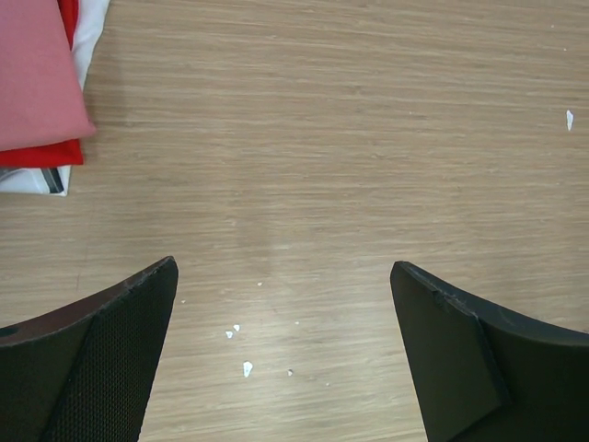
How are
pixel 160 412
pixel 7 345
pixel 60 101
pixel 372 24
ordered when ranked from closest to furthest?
pixel 7 345
pixel 60 101
pixel 160 412
pixel 372 24

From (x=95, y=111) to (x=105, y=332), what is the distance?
357 mm

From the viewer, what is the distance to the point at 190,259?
381mm

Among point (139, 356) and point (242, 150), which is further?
point (242, 150)

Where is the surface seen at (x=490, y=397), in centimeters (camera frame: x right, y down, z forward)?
(4.3, 3.8, 7.9)

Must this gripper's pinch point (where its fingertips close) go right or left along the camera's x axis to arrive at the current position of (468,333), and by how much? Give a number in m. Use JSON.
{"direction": "right", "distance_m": 0.045}

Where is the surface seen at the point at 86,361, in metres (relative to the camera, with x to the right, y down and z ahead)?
(-0.048, 0.032, 0.082)

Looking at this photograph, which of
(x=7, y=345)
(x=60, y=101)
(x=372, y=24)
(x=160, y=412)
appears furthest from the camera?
(x=372, y=24)

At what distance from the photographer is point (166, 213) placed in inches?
14.97

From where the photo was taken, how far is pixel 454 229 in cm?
44.5

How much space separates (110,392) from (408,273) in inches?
3.95

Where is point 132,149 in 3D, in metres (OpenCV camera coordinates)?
(-0.171, -0.077, 0.379)

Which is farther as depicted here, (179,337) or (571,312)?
(571,312)

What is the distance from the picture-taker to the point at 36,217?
1.167ft

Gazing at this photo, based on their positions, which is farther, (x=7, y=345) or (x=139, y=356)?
(x=139, y=356)

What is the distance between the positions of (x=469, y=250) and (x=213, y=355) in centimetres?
32.8

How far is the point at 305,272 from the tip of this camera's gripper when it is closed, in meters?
0.258

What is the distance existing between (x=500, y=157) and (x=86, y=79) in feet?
1.637

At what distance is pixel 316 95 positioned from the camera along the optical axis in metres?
0.424

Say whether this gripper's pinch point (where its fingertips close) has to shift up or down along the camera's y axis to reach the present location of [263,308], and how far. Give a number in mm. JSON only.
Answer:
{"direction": "down", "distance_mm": 75}

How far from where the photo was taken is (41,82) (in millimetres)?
296

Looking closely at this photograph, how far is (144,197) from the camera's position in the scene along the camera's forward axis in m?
0.377

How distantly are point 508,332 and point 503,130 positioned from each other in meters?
0.482

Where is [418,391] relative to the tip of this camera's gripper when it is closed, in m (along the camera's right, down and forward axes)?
(0.045, 0.039, -0.028)

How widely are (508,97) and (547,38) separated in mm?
113

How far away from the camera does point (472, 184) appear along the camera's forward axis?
0.455m

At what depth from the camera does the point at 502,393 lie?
7.4cm
